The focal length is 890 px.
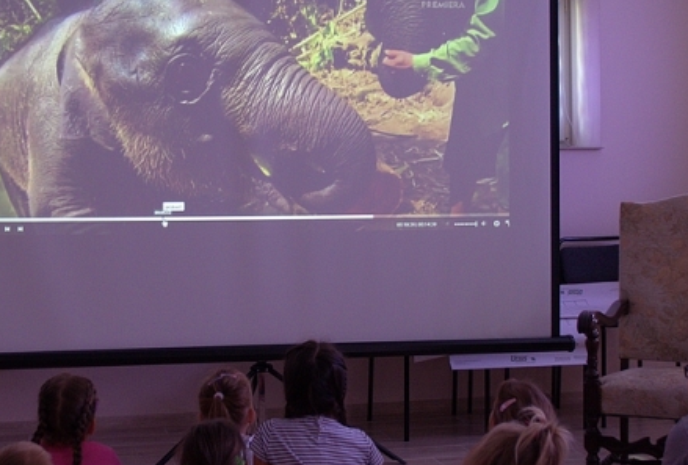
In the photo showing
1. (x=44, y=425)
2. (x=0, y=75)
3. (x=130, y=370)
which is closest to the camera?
(x=44, y=425)

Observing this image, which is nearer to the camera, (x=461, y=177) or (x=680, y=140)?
(x=461, y=177)

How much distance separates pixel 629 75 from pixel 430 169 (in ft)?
5.69

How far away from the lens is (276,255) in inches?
155

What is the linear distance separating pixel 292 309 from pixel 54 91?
1.39 meters

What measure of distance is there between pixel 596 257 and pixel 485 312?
914 millimetres

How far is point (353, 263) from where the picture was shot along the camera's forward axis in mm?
4011

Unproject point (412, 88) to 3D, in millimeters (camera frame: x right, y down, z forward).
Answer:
(314, -658, 4055)

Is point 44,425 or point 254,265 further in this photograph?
point 254,265

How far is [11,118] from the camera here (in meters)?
3.71

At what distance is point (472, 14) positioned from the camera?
13.5 ft

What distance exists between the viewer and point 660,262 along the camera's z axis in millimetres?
3799

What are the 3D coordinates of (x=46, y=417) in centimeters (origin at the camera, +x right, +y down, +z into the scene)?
(-71, 44, 210)

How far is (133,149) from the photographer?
12.5ft

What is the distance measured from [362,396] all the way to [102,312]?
1.60 meters

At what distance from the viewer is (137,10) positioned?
381 centimetres

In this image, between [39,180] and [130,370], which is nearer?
[39,180]

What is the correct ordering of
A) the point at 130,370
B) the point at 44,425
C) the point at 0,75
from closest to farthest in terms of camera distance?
the point at 44,425 → the point at 0,75 → the point at 130,370

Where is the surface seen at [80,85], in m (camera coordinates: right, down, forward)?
(-1.13, -0.63, 3.77)

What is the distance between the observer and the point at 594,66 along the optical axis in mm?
5078

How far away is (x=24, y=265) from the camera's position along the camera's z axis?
12.3 feet

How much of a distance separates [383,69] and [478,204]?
76cm

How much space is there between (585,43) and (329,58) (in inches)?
73.7
